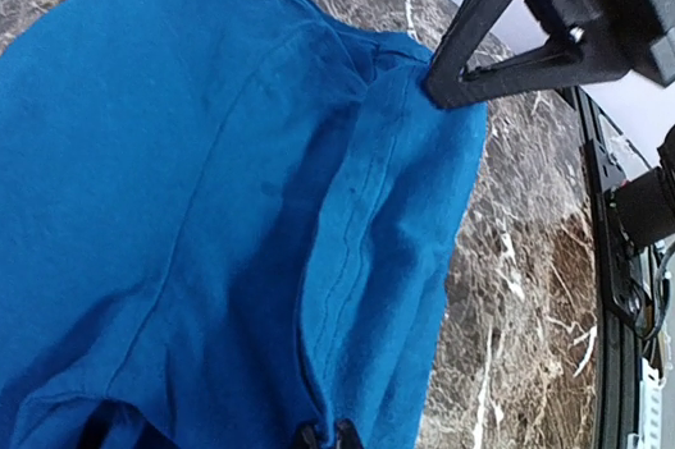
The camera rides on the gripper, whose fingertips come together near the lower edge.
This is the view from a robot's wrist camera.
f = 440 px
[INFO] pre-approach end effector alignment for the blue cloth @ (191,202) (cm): 4.9 left, then 2.4 up
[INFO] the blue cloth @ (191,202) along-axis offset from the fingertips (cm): 8.2
